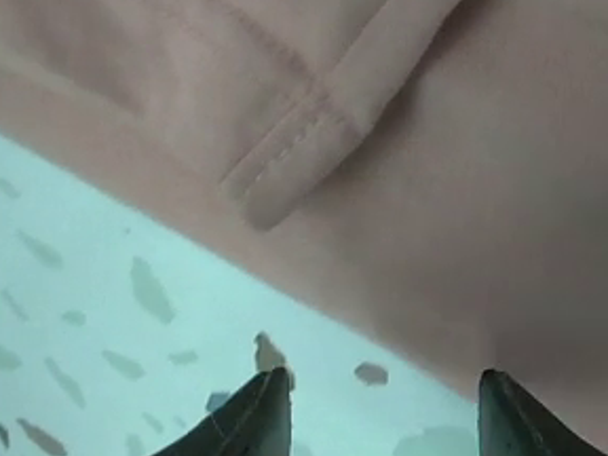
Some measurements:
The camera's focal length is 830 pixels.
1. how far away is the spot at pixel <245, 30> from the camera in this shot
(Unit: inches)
Approximately 5.3 inches
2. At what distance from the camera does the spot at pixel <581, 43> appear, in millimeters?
Approximately 126 millimeters
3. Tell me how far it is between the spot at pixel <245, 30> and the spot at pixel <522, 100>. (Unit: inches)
Approximately 1.8 inches
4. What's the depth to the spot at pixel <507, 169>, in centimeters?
Approximately 14.4 centimeters
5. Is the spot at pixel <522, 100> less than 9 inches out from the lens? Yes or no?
Yes
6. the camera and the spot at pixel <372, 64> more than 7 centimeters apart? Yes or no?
Yes
